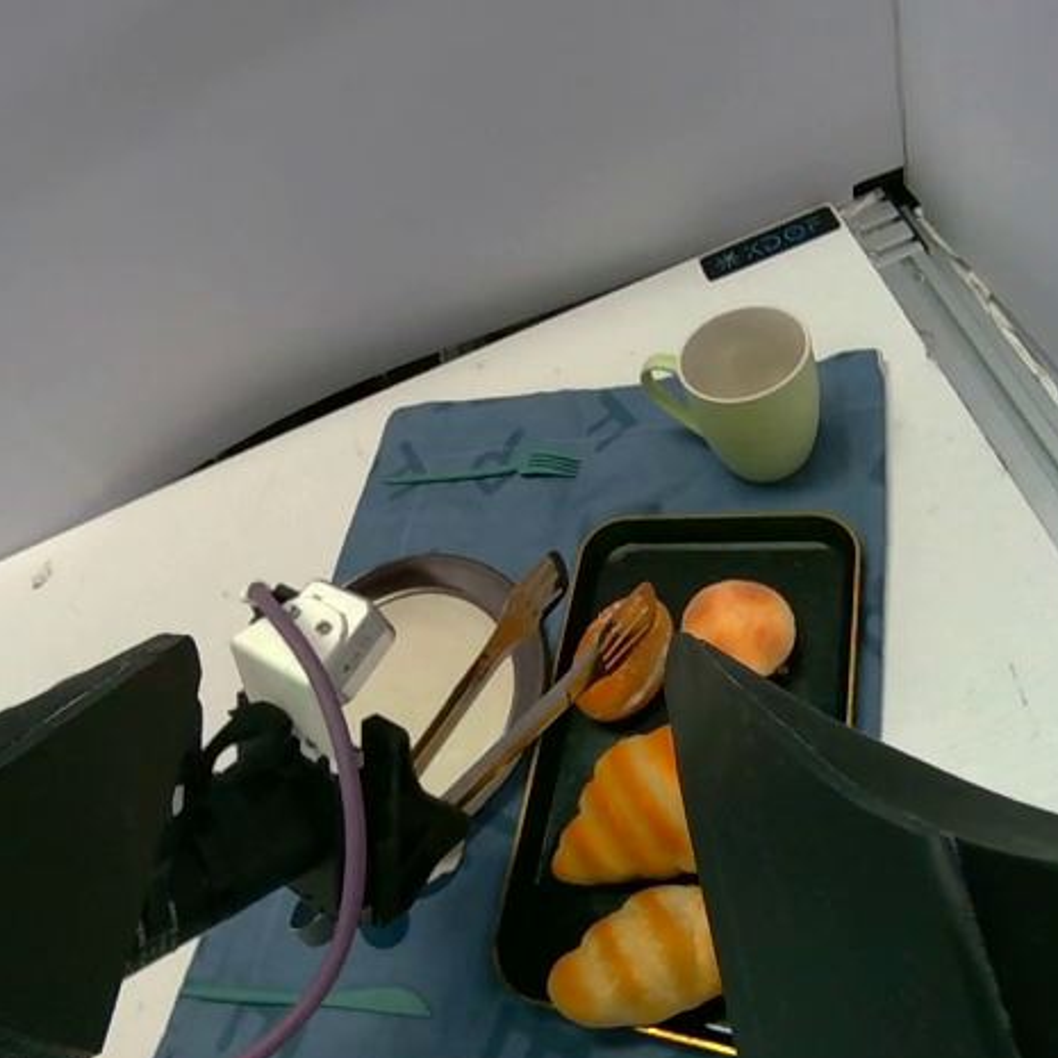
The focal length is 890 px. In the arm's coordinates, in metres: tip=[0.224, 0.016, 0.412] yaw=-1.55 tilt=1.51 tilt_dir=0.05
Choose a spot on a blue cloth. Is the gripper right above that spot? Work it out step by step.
Blue cloth: at (483, 1040)
Where the gripper would land: (794, 1013)
Gap right in the picture ≈ -0.169 m
Gap up in the picture ≈ -0.004 m
Picture right, in the arm's axes = (cos(yaw), sin(yaw)) = (cos(-1.55), sin(-1.55)) = (0.021, -1.000)
Picture up, in the arm's axes = (-sin(yaw), cos(yaw)) = (1.000, 0.021)
Move = gap right × picture right + gap up × picture up = -0.169 × (0.021, -1.000) + (-0.004) × (1.000, 0.021) = (-0.008, 0.169) m
New position = tip + move = (0.224, 0.016) + (-0.008, 0.169) = (0.216, 0.185) m
Length of the move = √((-0.008)² + 0.169²) = 0.169 m
Lined up (within 0.02 m)? 0.169 ≥ 0.02, so no
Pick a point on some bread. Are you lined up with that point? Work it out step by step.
Bread: at (640, 968)
Where the gripper would land: (794, 1013)
Gap right in the picture ≈ -0.064 m
Gap up in the picture ≈ 0.018 m
Picture right, in the arm's axes = (cos(yaw), sin(yaw)) = (cos(-1.55), sin(-1.55)) = (0.021, -1.000)
Picture up, in the arm's axes = (-sin(yaw), cos(yaw)) = (1.000, 0.021)
Move = gap right × picture right + gap up × picture up = -0.064 × (0.021, -1.000) + 0.018 × (1.000, 0.021) = (0.017, 0.064) m
New position = tip + move = (0.224, 0.016) + (0.017, 0.064) = (0.241, 0.080) m
Length of the move = √(0.017² + 0.064²) = 0.066 m
Lined up (within 0.02 m)? 0.066 ≥ 0.02, so no
